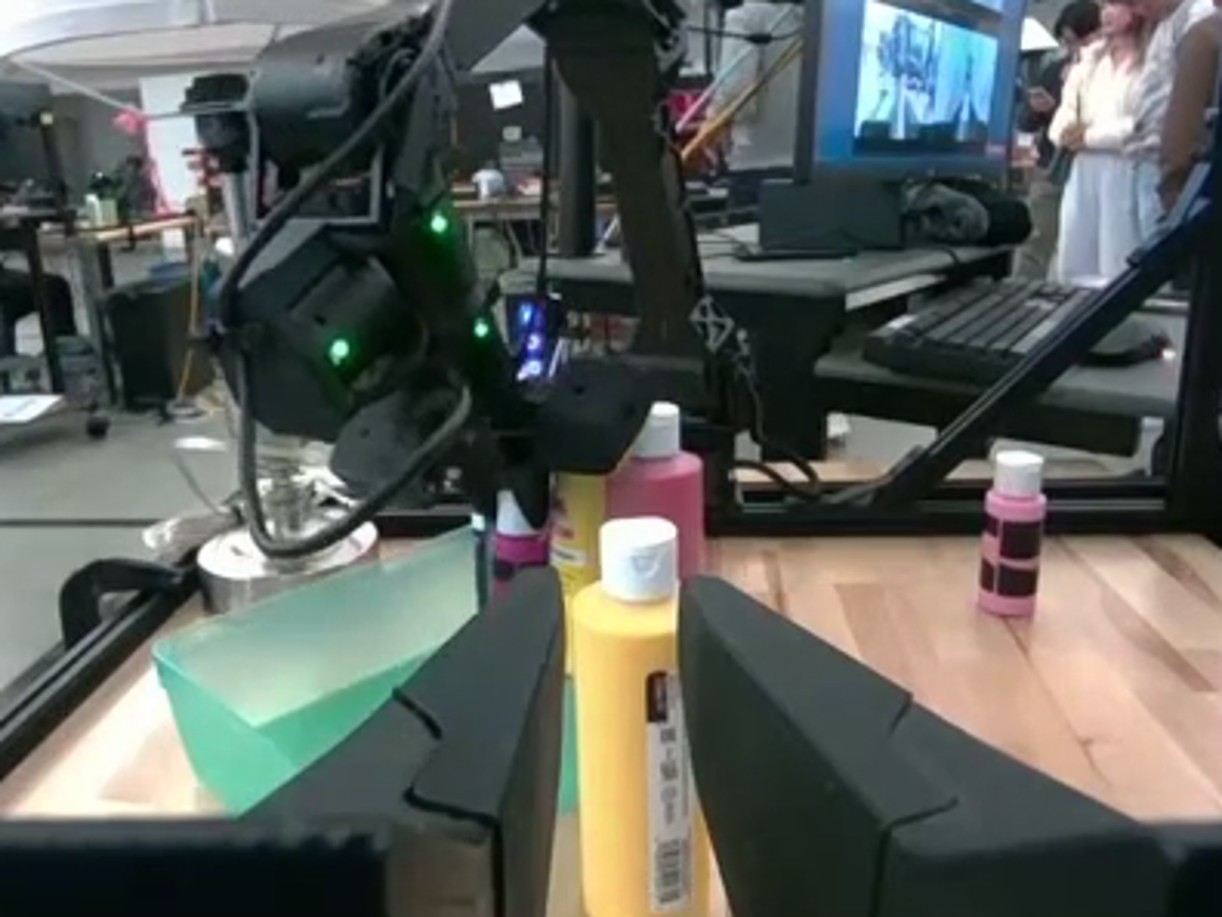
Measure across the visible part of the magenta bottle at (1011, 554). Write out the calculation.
Physical span: about 10.1 cm
Edges: (1006, 616), (1020, 453)
Span in the image = sqrt((1020 - 1006)^2 + (616 - 453)^2) = 164 px
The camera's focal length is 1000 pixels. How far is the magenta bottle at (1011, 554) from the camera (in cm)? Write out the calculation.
Depth = focal length * physical span / span in the image = 1000 * 10.1 / 164 = 61.6 cm
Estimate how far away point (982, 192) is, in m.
1.277
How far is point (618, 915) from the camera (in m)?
0.379
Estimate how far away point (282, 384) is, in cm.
41.4
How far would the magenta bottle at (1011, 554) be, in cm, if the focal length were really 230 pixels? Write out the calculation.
Depth = focal length * physical span / span in the image = 230 * 10.1 / 164 = 14.2 cm
